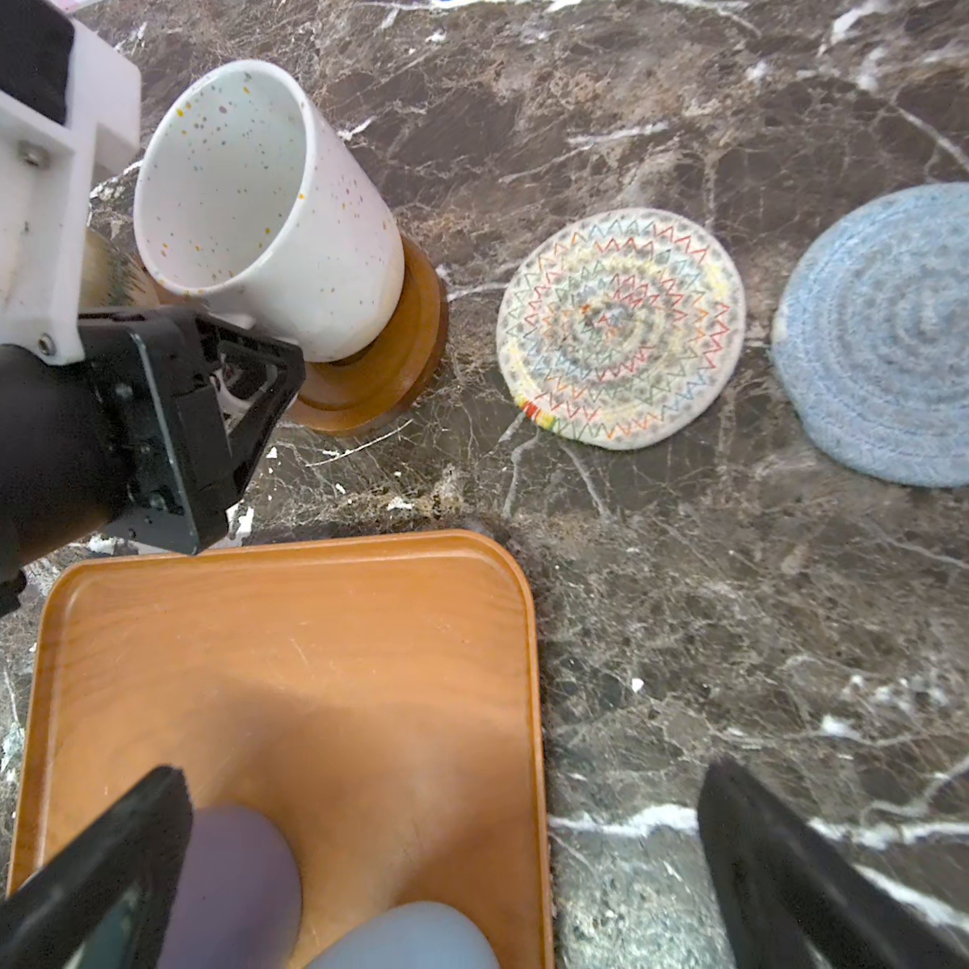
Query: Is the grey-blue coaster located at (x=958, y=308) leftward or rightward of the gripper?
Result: right
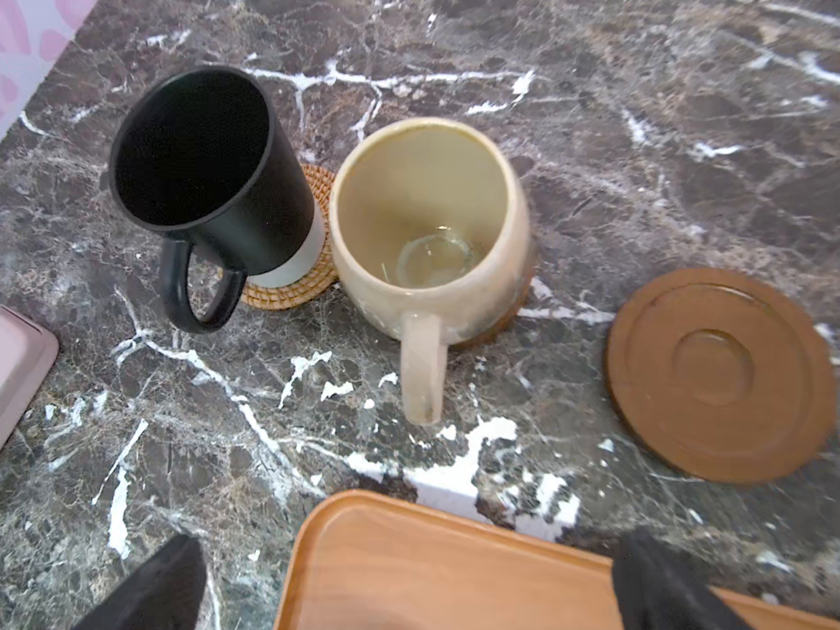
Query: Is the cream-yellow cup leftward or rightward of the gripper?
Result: right
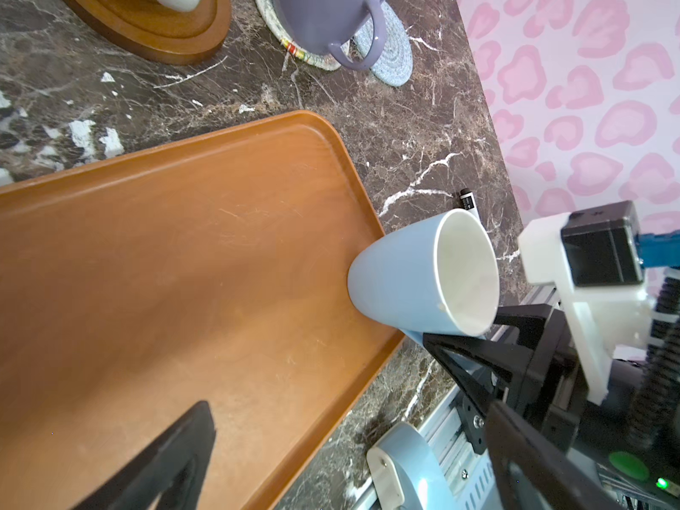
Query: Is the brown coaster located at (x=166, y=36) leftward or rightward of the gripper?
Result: left
